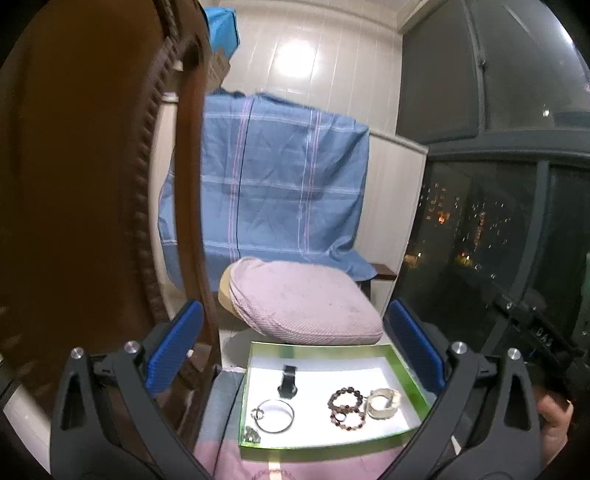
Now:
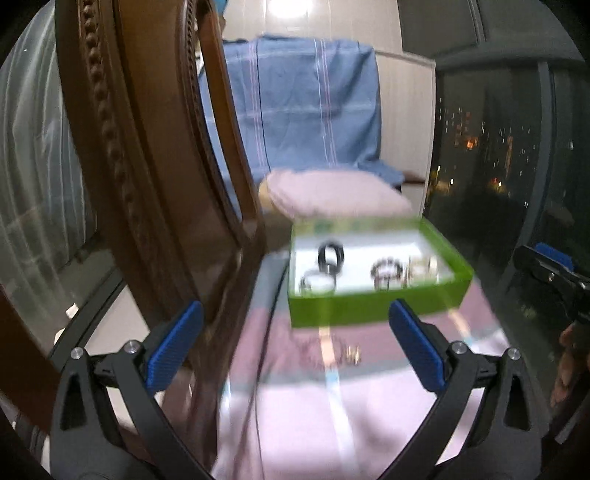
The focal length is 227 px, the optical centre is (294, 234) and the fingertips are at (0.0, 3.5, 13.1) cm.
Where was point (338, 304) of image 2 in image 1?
[288, 450]
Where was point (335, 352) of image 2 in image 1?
out of view
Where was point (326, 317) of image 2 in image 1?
[277, 454]
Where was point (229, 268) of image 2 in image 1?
[176, 413]
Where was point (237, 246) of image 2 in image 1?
[187, 388]
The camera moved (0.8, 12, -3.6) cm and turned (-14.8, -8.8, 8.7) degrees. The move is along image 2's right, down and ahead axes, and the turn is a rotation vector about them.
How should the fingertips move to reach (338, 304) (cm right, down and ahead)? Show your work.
Match in image 1: (288, 450)
Lens distortion: too large to triangulate
Estimated depth ≈ 27.0 cm
Right of the camera ≈ 5.5 cm
Down from the camera ≈ 8.8 cm
From the fingertips = (right, down, depth) - fingertips = (5.5, 8.8, 27.0) - (0.0, 3.5, 13.1) = (5.5, 5.3, 13.9) cm
Would the fingertips close on that exact spot? no
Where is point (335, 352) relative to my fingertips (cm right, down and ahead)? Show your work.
Match in image 1: out of view, so can't triangulate
Estimated depth ≈ 26.2 cm
Right of the camera ≈ 5.3 cm
Down from the camera ≈ 15.3 cm
From the fingertips = (right, down, depth) - fingertips = (5.3, 15.3, 26.2) - (0.0, 3.5, 13.1) = (5.3, 11.8, 13.1) cm
Would the fingertips close on that exact spot? no
